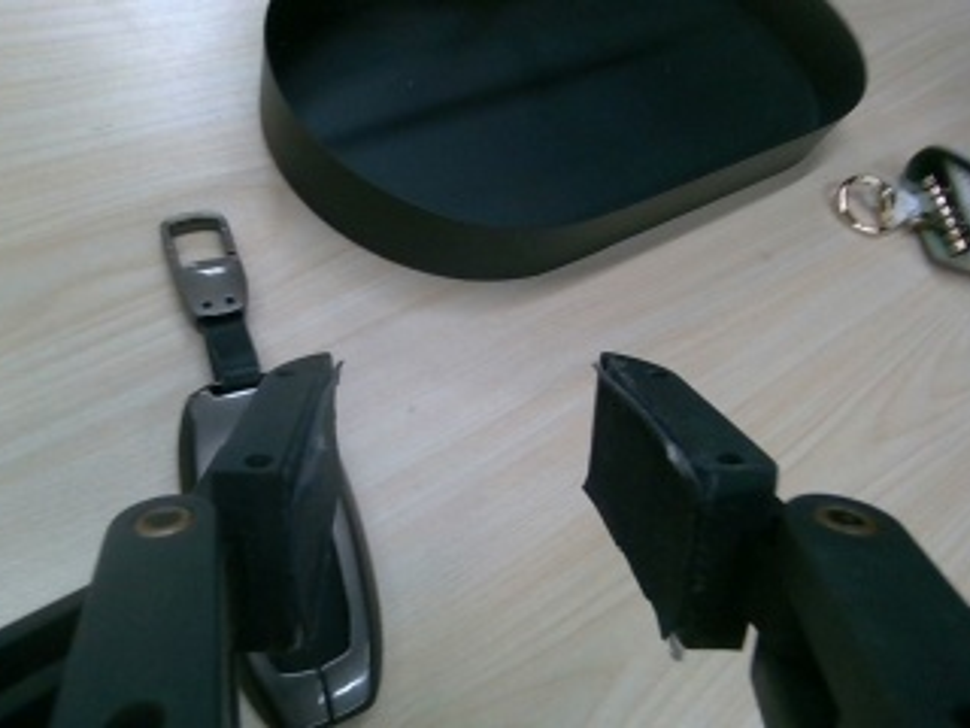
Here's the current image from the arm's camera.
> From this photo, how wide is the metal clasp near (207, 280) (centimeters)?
~1.9 centimeters
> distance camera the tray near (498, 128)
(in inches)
~10.6 inches
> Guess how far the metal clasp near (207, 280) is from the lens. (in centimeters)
~19.7 centimeters
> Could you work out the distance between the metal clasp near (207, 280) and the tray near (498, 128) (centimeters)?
~14.0 centimeters
